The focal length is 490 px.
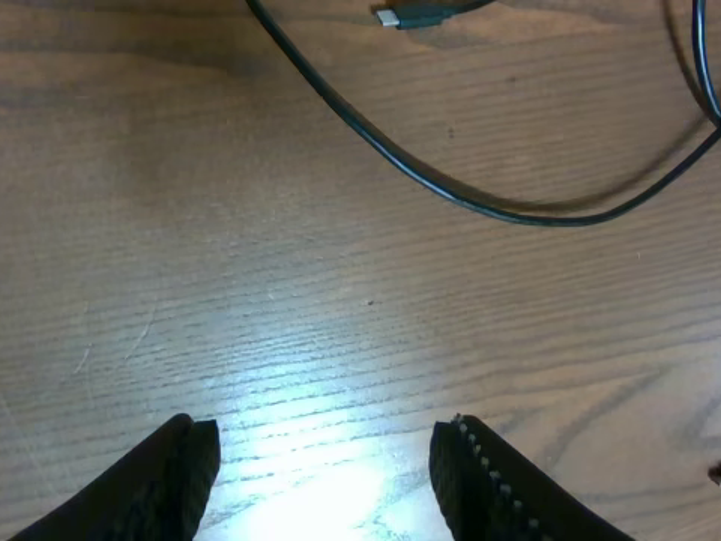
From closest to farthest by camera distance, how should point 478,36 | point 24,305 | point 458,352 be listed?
point 24,305
point 478,36
point 458,352

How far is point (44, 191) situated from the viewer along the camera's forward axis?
0.180 meters

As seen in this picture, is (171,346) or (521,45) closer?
(171,346)

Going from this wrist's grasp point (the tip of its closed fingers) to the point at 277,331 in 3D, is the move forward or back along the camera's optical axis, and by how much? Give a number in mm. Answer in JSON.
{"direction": "forward", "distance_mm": 120}

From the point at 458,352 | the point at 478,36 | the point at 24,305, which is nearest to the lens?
the point at 24,305

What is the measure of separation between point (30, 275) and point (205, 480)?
13.6 centimetres

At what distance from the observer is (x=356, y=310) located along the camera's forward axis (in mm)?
224

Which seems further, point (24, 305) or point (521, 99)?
point (521, 99)

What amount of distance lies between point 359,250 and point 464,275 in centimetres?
5.4

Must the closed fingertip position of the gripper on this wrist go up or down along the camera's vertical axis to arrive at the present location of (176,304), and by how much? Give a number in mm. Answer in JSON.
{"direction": "up", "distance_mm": 20}

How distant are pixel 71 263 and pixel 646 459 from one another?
314mm

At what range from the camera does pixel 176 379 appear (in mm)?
205

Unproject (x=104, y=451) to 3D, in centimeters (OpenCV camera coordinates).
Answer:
(-11.0, 7.8, 20.1)

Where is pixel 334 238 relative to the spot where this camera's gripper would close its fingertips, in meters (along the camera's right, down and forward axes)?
(-0.004, -0.048, 0.121)

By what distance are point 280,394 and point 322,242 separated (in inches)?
2.81

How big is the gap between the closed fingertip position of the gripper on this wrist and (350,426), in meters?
0.142

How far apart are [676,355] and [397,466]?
16.8 cm

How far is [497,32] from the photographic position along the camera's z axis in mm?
222

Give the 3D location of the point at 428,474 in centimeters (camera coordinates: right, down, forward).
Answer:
(3.4, 10.2, 24.7)

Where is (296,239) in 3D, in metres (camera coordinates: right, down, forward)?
(-0.028, -0.013, 0.211)

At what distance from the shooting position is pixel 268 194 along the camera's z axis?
0.671ft

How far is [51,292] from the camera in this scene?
186 millimetres

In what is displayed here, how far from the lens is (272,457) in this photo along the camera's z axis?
22.3 cm

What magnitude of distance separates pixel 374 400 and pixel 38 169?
6.83 inches

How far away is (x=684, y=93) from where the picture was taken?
0.255 m

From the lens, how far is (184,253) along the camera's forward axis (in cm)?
19.8
